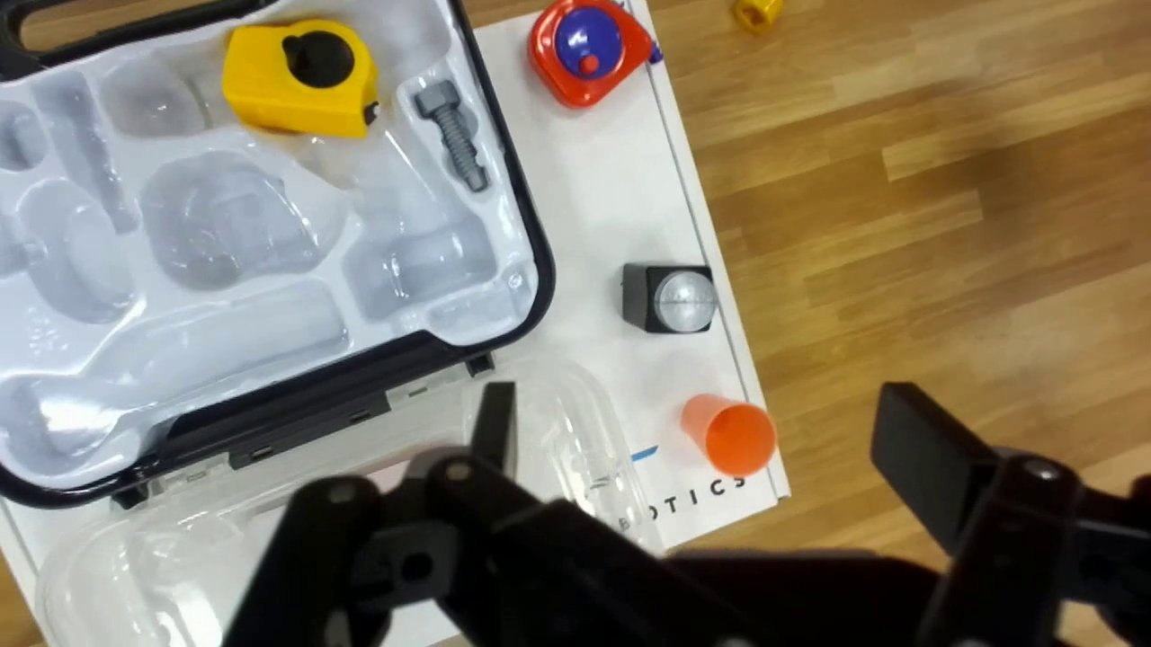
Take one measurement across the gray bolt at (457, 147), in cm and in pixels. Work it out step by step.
True size: about 5.2 cm
Edges: (431, 85), (476, 191)
Size in pixels = sqrt((476 - 431)^2 + (191 - 85)^2) = 115 px
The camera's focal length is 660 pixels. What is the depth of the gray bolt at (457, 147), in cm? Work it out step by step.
Depth = focal length * true size / size in pixels = 660 * 5.2 / 115 = 29.8 cm
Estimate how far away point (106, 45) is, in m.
0.29
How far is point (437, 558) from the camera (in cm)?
11.5
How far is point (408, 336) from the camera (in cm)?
34.1
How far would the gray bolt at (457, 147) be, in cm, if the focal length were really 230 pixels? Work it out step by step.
Depth = focal length * true size / size in pixels = 230 * 5.2 / 115 = 10.4 cm
